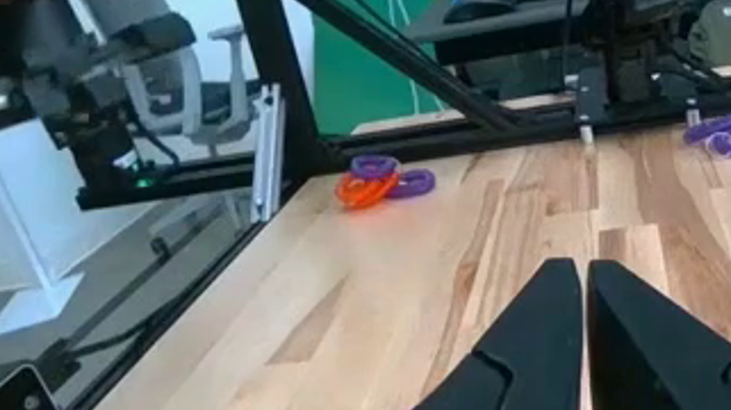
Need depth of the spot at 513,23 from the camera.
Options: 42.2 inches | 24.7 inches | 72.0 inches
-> 42.2 inches
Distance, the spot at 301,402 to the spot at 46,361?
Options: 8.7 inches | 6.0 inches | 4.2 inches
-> 6.0 inches
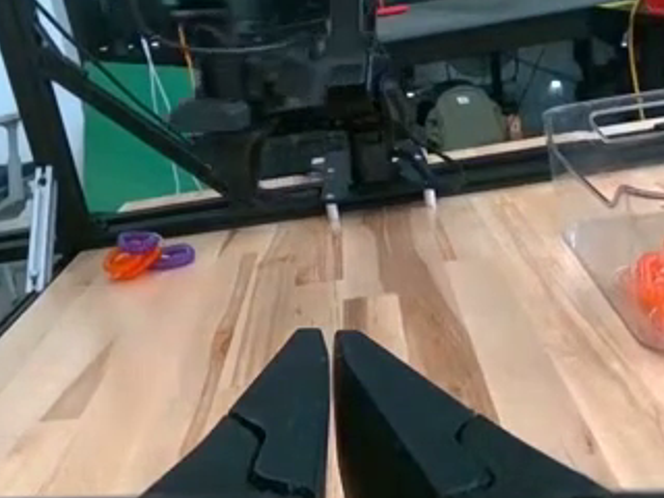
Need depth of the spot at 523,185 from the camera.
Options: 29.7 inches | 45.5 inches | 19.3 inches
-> 29.7 inches
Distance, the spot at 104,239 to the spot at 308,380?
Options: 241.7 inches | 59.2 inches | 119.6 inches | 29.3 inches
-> 29.3 inches
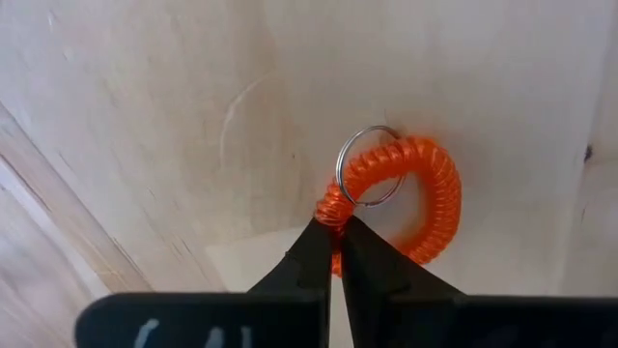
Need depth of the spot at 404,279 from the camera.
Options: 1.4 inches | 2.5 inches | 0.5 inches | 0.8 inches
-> 2.5 inches
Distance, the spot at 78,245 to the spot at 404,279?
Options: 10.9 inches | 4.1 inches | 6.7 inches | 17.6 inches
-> 4.1 inches
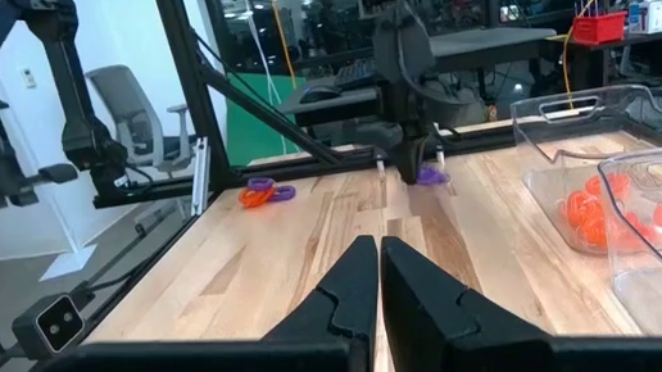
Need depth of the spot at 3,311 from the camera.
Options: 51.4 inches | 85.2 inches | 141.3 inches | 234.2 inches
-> 85.2 inches
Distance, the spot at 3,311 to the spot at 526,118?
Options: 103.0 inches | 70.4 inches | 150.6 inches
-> 103.0 inches
